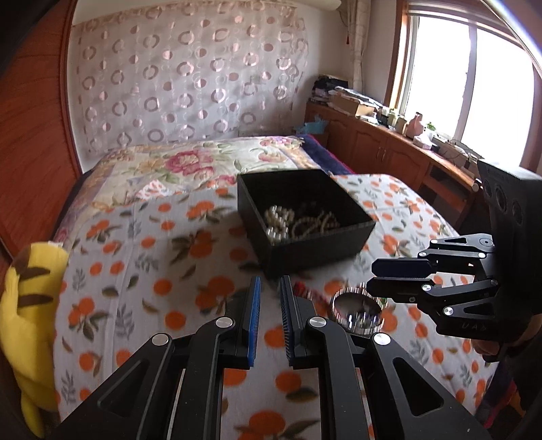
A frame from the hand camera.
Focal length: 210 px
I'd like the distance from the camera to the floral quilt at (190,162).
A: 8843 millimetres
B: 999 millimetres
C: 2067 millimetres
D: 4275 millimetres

B

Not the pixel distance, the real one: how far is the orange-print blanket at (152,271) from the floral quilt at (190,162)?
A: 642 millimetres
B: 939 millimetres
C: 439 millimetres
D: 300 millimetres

B

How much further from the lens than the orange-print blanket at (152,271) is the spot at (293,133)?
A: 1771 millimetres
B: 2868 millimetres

A

